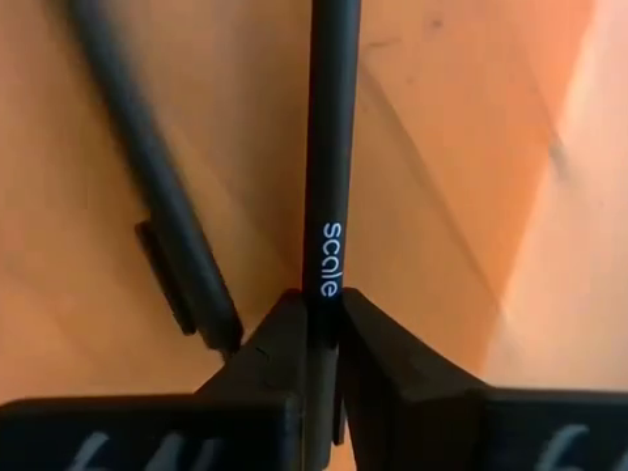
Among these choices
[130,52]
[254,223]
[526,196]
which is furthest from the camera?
[526,196]

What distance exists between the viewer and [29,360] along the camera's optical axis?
9.7cm

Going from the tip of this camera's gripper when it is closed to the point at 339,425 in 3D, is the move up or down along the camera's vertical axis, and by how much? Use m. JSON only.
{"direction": "down", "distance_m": 0.032}

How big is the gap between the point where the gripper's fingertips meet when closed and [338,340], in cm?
1.4

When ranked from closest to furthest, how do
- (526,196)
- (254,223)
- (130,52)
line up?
1. (130,52)
2. (254,223)
3. (526,196)

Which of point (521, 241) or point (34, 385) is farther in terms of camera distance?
point (521, 241)

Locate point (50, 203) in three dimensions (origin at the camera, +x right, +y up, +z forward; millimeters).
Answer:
(-58, 7, 88)

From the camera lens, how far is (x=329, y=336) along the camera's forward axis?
0.321 ft

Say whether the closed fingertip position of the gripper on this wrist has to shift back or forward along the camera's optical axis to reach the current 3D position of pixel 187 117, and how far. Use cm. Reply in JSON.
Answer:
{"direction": "back", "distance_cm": 1.8}

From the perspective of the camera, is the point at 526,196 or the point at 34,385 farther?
the point at 526,196

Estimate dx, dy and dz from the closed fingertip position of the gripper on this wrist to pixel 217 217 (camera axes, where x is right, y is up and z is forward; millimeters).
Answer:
(-26, 23, -9)

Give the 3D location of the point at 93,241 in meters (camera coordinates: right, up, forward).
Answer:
(-0.051, -0.001, 0.093)

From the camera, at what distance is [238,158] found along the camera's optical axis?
98mm

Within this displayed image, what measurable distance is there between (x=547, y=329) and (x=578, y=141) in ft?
0.203

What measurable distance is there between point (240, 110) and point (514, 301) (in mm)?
104

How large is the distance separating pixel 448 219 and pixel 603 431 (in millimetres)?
88

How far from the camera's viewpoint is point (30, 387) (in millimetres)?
99

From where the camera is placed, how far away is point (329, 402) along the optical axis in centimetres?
10.5

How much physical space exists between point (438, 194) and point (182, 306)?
0.244ft

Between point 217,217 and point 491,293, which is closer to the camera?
point 217,217

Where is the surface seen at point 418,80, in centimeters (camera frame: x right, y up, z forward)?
(2.5, 3.8, 10.6)

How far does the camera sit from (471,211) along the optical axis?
12.4 centimetres

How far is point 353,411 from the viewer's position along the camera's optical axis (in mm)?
82

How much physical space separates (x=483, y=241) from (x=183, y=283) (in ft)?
0.283

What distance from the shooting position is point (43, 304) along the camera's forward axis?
3.71 inches

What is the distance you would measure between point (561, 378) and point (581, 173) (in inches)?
2.97

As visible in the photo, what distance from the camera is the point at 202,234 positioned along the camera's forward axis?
0.099 m
